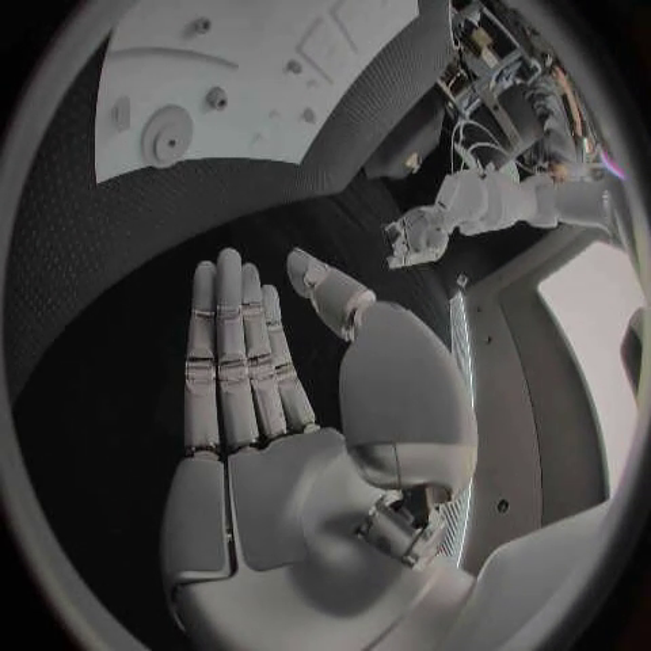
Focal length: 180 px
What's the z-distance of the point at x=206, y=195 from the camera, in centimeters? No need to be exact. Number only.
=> 24
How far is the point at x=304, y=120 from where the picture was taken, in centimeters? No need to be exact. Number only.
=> 25
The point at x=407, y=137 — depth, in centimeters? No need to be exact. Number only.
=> 94
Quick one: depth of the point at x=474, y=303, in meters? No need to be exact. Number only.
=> 2.30
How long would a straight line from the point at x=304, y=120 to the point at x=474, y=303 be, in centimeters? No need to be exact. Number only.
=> 320
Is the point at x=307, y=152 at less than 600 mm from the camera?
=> yes
